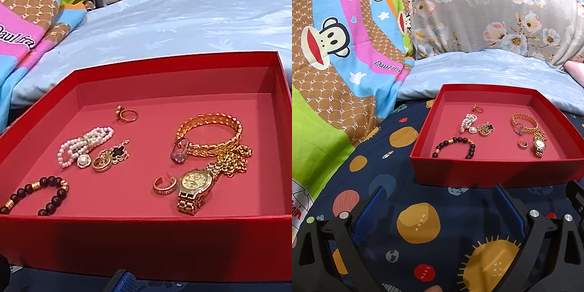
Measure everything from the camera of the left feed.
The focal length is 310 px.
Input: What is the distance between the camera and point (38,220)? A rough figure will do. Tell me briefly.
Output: In camera coordinates, point (38,220) has a depth of 6 inches.
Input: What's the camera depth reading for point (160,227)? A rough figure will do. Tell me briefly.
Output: Along the camera's viewing axis, point (160,227) is 5 inches out.
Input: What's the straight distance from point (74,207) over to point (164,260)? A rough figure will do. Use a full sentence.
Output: Measured in 3D, the distance from point (74,207) to point (164,260) is 4 inches.
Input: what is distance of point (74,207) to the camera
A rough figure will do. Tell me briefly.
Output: The distance between the lens and point (74,207) is 9 inches.
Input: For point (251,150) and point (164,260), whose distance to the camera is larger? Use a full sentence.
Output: In terms of distance to the camera, between point (251,150) and point (164,260) the larger belongs to point (251,150).
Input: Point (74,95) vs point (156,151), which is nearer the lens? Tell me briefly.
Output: Depth-wise, of point (74,95) and point (156,151), the nearer is point (156,151).
